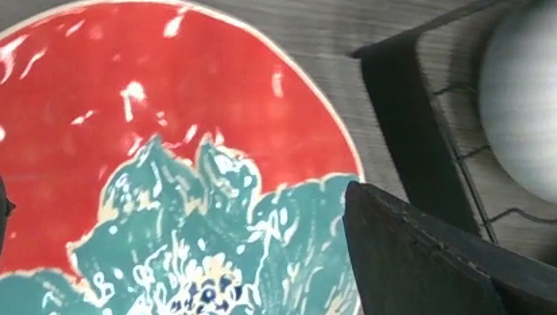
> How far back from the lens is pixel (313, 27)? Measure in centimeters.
~31.0cm
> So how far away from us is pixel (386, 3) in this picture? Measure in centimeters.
~32.3cm
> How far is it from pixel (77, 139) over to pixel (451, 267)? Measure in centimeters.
~19.5cm
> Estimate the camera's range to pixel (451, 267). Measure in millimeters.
~97mm
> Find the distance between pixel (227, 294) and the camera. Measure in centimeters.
~27.8cm
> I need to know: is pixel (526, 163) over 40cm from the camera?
no
